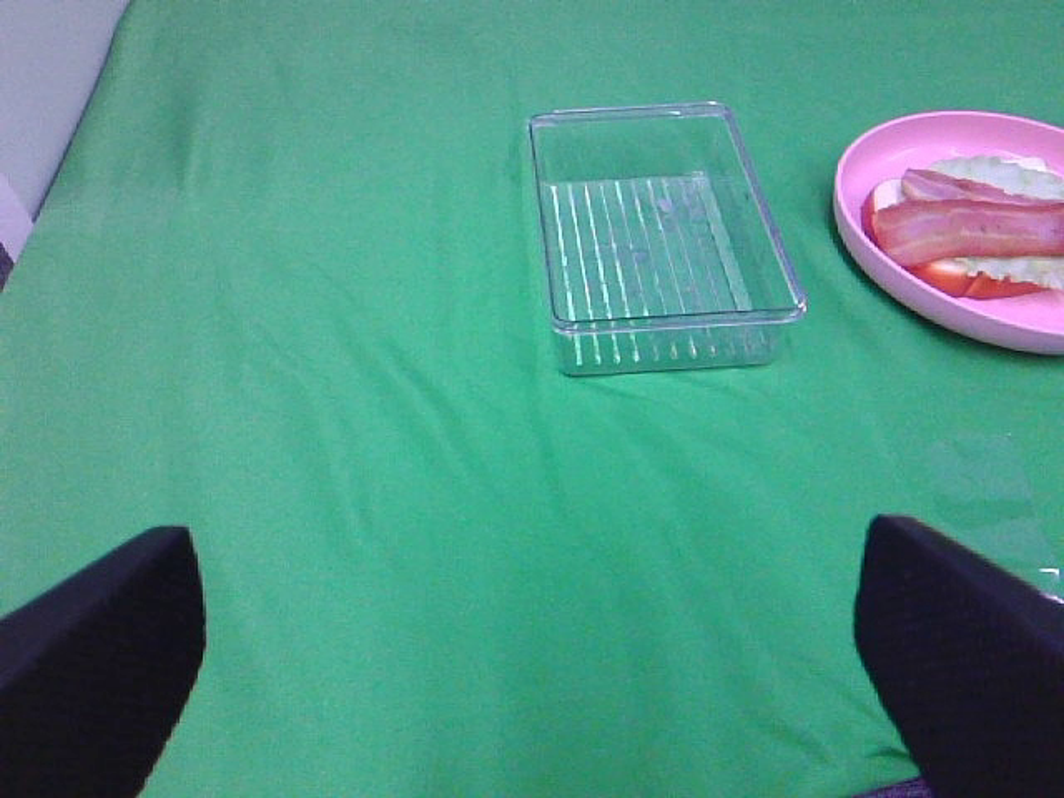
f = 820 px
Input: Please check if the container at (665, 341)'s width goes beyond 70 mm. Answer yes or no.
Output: yes
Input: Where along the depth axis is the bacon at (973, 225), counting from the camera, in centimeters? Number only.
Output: 49.2
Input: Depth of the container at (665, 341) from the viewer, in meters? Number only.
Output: 0.461
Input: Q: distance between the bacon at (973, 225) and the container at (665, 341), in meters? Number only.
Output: 0.202
